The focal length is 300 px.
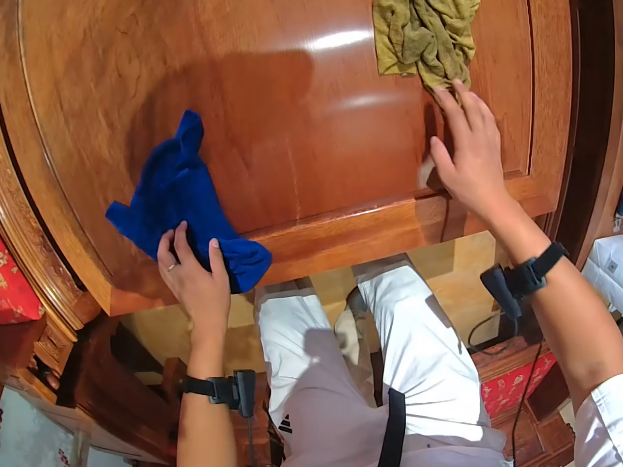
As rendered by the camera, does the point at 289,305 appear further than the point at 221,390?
Yes

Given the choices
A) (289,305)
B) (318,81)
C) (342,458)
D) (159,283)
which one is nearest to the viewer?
(318,81)

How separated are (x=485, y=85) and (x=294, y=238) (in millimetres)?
363

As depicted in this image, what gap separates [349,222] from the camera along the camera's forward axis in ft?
1.470

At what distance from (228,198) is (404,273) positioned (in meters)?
0.399

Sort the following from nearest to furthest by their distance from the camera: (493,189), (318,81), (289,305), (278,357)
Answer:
1. (493,189)
2. (318,81)
3. (278,357)
4. (289,305)

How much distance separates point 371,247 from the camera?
0.477 metres

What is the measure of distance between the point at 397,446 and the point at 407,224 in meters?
0.348

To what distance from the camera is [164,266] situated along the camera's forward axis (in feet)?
1.292

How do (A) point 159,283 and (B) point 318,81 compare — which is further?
(A) point 159,283

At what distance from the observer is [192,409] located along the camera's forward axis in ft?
1.033

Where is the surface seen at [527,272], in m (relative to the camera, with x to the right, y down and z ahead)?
(0.227, 0.042, 0.259)

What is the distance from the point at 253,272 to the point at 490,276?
348 mm

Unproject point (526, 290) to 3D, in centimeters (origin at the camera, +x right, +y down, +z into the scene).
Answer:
(22.9, 6.3, 26.0)

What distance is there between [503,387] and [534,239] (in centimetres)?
133.6

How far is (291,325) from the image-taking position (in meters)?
0.629

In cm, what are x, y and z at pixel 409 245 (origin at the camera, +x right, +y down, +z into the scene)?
(16.1, 2.1, 48.1)

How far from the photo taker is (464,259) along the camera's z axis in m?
1.198

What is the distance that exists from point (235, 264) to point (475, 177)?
1.185ft

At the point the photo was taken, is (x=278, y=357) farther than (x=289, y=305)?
No

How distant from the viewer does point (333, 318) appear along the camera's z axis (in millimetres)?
1284

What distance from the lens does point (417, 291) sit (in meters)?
0.581

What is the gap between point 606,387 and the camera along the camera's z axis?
0.493 ft
